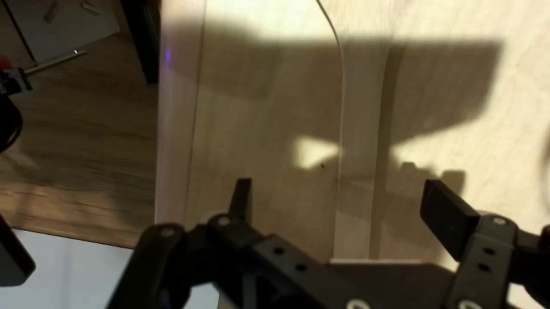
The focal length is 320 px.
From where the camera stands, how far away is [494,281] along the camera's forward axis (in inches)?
3.11

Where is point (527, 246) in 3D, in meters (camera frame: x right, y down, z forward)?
(0.088, 0.032, 0.111)

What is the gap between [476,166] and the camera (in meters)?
0.202

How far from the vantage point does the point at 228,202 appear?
0.718 feet

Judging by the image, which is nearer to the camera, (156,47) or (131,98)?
(156,47)

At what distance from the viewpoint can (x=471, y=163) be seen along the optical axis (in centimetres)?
20.2

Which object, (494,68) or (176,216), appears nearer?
(494,68)

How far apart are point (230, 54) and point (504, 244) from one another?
0.143 m

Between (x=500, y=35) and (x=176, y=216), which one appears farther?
(x=176, y=216)

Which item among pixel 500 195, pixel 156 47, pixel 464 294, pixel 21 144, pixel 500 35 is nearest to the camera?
pixel 464 294

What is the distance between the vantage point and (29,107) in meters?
1.028

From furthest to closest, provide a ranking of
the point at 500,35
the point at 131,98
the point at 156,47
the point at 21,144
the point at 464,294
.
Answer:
the point at 21,144 → the point at 131,98 → the point at 156,47 → the point at 500,35 → the point at 464,294

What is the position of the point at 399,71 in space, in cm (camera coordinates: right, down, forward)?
(6.6, -4.6, 17.1)

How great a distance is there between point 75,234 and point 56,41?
3.388 feet

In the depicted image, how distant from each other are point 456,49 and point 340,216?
12.5 cm

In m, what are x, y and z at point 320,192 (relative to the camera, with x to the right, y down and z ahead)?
(0.029, 0.025, 0.214)

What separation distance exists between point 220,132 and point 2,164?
4.457 feet

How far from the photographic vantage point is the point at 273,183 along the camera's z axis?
8.28 inches

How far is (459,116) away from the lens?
0.184 m

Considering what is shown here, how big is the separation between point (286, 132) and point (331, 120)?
2.8 centimetres

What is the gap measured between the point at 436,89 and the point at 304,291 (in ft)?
0.486

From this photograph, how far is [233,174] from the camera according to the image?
0.678ft

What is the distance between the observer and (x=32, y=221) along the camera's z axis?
50.76 inches
